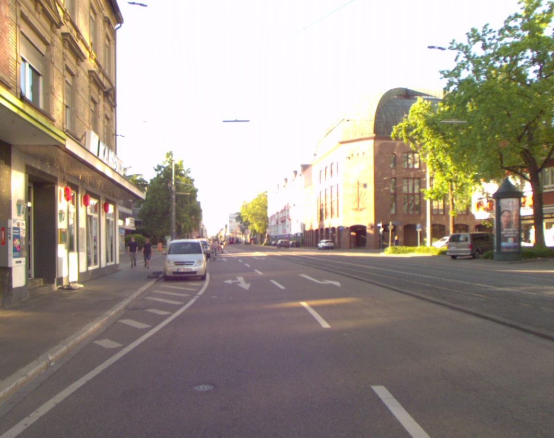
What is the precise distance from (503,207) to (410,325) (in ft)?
81.3

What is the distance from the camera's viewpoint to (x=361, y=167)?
66.1m

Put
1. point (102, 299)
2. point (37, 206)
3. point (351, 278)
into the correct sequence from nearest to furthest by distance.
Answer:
point (102, 299) → point (37, 206) → point (351, 278)

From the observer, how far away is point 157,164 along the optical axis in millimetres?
63183

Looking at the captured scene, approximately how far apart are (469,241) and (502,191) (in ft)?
14.7

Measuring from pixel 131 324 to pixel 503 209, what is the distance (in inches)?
1079

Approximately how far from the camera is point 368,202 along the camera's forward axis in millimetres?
65110

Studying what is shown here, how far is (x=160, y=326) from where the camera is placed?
325 inches

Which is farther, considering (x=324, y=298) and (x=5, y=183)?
(x=324, y=298)

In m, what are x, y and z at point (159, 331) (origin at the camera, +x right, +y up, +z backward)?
(-2.21, -2.07, -7.73)

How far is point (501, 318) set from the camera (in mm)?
8352

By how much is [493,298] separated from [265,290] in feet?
20.5

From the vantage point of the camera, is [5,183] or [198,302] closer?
[5,183]

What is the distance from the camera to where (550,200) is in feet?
127

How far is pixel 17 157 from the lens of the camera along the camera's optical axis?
9931mm

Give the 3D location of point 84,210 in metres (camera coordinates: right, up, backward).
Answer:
(-7.14, 0.31, -15.37)

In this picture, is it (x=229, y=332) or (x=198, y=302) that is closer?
(x=229, y=332)

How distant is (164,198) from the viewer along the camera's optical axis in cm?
6283

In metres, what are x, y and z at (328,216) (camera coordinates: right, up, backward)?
(8.23, 0.36, -77.32)

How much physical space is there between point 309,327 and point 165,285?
915cm

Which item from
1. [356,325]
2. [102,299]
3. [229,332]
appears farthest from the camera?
[102,299]

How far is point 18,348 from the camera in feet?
20.5

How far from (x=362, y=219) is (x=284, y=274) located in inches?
1867
